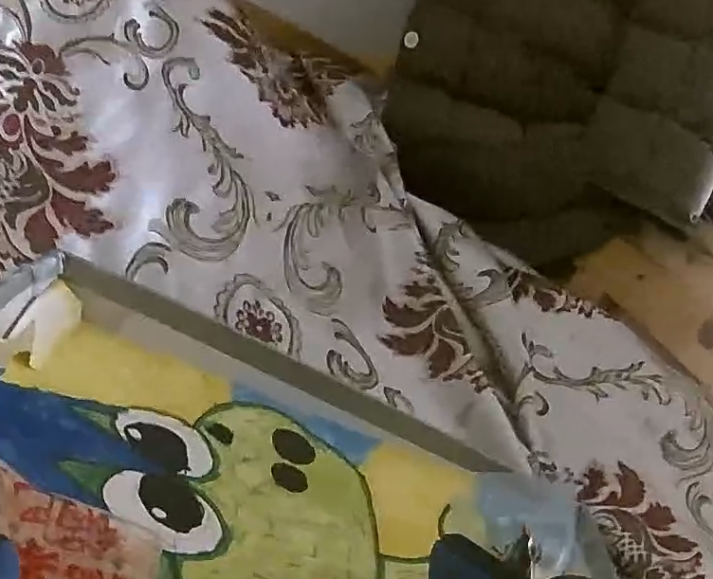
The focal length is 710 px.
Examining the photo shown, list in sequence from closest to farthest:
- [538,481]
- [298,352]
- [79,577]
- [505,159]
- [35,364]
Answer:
[79,577] → [35,364] → [538,481] → [298,352] → [505,159]

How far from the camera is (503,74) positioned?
0.742 metres

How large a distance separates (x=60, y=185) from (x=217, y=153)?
13.6 cm

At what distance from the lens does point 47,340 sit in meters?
0.324

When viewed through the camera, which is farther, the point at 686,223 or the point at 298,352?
the point at 686,223

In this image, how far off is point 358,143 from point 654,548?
1.701ft

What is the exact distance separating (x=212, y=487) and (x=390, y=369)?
0.229 m

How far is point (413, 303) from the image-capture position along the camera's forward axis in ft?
1.889

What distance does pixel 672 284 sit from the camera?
624 mm

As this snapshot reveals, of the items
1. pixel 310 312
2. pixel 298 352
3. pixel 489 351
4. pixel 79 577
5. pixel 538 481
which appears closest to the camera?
pixel 79 577

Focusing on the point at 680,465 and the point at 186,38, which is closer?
the point at 680,465

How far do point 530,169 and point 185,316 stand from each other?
45.7 cm

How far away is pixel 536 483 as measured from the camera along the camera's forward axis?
41.1 cm

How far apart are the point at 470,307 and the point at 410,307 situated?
0.190 ft

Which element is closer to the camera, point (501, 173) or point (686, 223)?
point (686, 223)

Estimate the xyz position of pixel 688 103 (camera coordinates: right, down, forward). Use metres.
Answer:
(0.322, -0.182, 0.611)

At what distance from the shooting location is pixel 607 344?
564 mm

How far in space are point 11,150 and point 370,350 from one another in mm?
287

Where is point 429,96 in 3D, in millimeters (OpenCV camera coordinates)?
(87, -219, 785)

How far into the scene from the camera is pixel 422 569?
333 millimetres

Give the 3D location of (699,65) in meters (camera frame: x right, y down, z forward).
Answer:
(0.341, -0.222, 0.613)

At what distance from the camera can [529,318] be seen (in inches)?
23.16

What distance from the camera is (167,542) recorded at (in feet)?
0.868
